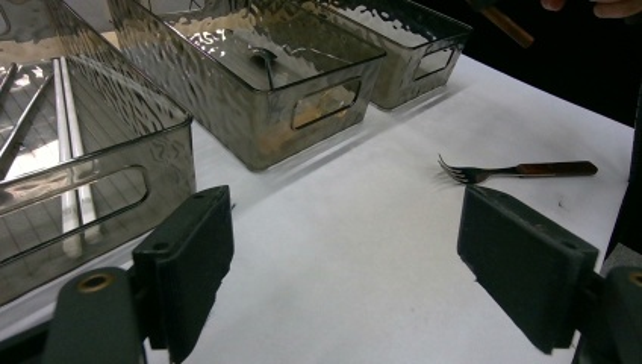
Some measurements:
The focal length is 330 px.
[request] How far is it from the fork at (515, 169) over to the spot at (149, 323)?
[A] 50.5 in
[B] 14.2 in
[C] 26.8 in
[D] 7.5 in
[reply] [B]
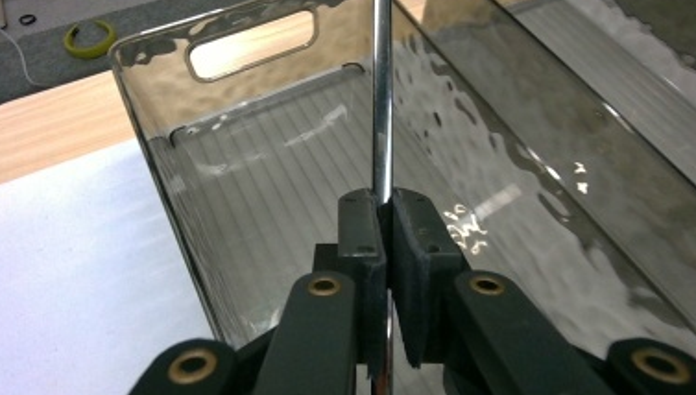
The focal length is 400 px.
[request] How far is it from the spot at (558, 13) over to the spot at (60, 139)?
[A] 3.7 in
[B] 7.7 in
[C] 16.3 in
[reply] [C]
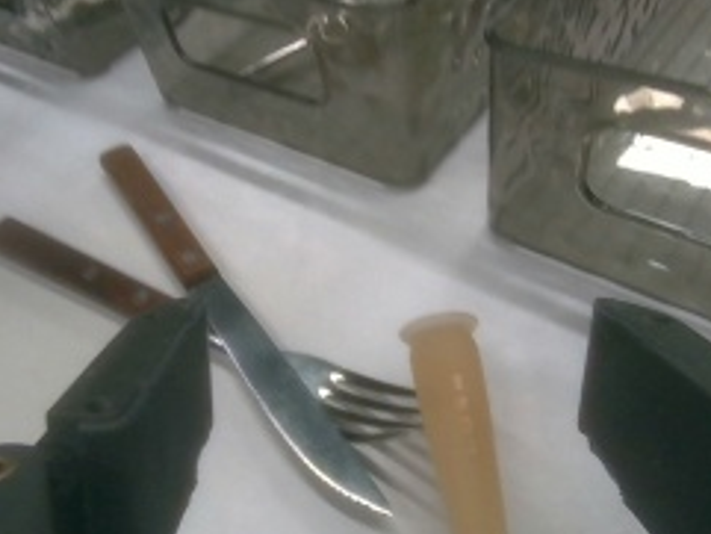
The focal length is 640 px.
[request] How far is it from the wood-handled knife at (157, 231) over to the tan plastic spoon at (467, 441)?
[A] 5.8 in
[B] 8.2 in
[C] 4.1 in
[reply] [A]
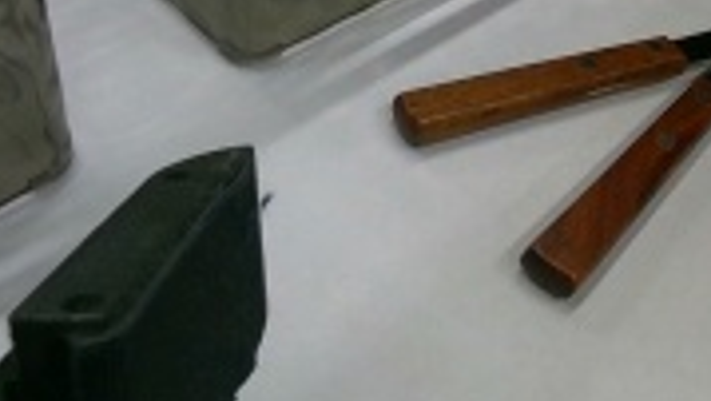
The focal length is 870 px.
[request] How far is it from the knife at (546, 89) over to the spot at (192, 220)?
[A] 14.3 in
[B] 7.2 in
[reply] [B]
